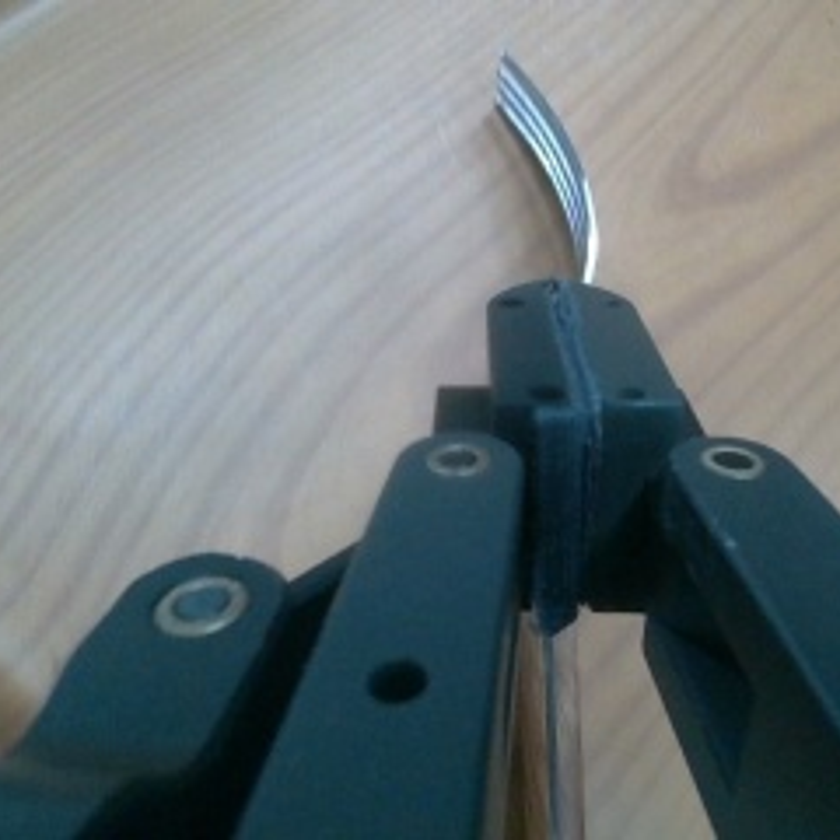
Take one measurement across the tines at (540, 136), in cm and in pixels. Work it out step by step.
Actual size ≈ 4.8 cm
Edge pixels: (501, 56), (598, 254)
Size in the image = √((598 − 501)² + (254 − 56)²) = 220 px
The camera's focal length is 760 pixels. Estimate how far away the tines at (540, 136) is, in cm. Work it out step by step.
Distance from the camera = focal length × actual size ÷ size in the image = 760 × 4.8 ÷ 220 = 16.6 cm
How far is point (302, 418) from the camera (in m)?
0.142
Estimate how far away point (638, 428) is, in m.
0.084
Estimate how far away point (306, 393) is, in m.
0.143
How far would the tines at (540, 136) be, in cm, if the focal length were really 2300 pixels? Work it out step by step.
Distance from the camera = focal length × actual size ÷ size in the image = 2300 × 4.8 ÷ 220 = 50.2 cm
